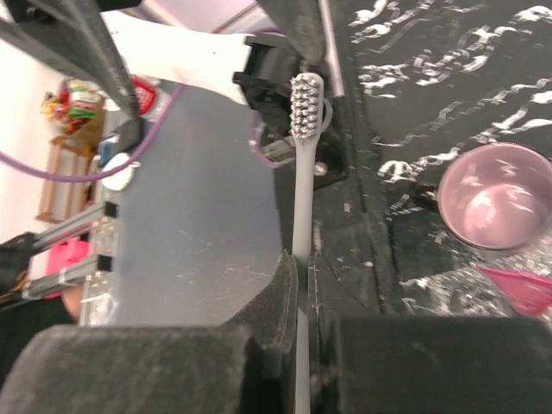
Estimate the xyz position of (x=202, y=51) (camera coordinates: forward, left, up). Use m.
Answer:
(0.425, 0.081, 0.173)

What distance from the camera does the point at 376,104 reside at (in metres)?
0.471

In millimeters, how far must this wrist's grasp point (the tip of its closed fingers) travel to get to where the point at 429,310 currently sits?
270

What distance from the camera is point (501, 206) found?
1.120 feet

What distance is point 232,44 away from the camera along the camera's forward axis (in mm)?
420

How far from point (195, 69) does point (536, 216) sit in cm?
37.9

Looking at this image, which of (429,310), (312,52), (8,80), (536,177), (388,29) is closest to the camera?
(312,52)

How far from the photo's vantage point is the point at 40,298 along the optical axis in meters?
0.929

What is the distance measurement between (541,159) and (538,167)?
0.012m

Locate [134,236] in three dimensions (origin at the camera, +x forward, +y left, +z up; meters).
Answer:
(0.704, 0.254, -0.054)

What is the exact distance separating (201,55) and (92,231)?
19.86 inches

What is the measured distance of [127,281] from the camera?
0.679 m

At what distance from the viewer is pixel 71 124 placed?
229.4 centimetres

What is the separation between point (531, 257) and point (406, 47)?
0.301 meters

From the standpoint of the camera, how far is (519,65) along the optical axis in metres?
0.374

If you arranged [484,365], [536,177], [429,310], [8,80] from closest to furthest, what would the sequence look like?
1. [484,365]
2. [536,177]
3. [429,310]
4. [8,80]

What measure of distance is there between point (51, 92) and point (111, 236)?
2060mm

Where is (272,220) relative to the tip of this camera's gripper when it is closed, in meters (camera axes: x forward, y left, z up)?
(0.367, 0.009, 0.001)

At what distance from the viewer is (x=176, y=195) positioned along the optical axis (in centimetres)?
66.8

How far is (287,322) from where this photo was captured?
3.09 inches

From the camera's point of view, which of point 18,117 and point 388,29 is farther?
point 18,117

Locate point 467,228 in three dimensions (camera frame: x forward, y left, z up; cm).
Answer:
(34.9, -18.7, -2.1)

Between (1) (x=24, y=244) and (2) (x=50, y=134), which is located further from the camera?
(2) (x=50, y=134)

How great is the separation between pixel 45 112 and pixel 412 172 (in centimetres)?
243.1

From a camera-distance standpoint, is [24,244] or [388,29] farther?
[24,244]

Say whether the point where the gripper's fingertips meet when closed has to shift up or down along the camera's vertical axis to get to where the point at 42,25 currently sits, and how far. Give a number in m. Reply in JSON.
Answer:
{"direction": "up", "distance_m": 0.096}

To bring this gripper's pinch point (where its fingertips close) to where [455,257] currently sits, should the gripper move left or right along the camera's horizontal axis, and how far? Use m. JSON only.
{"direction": "right", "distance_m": 0.174}
